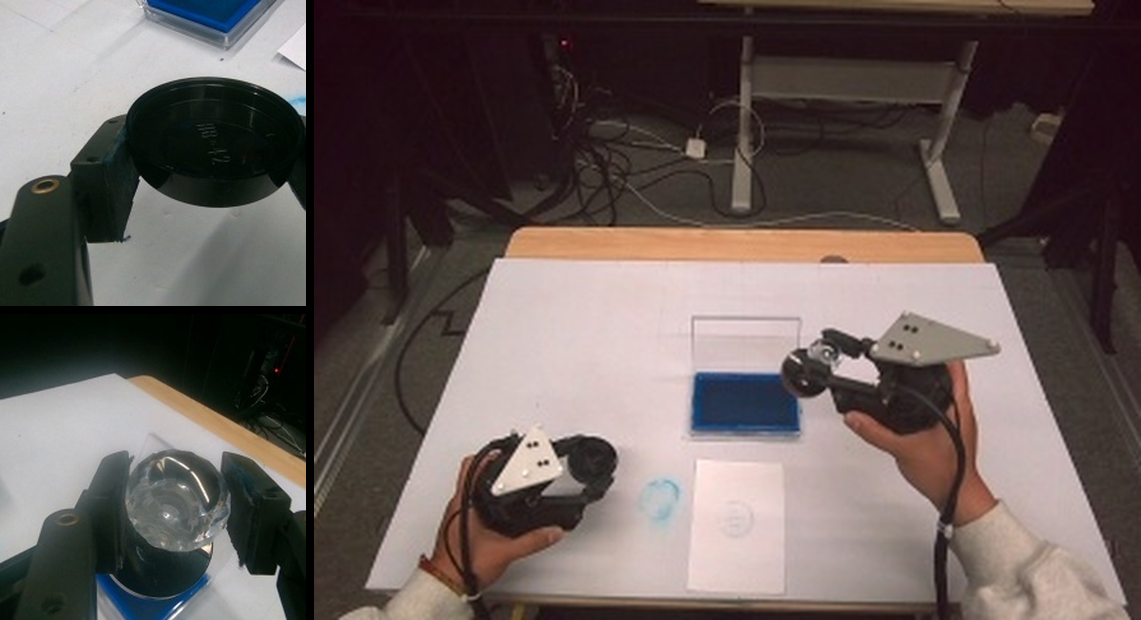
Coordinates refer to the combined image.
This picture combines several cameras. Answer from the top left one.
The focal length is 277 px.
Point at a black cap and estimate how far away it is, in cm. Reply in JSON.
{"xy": [216, 139], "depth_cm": 9.5}
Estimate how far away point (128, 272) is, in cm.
13.4
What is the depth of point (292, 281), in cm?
12.3
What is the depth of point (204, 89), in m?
0.097
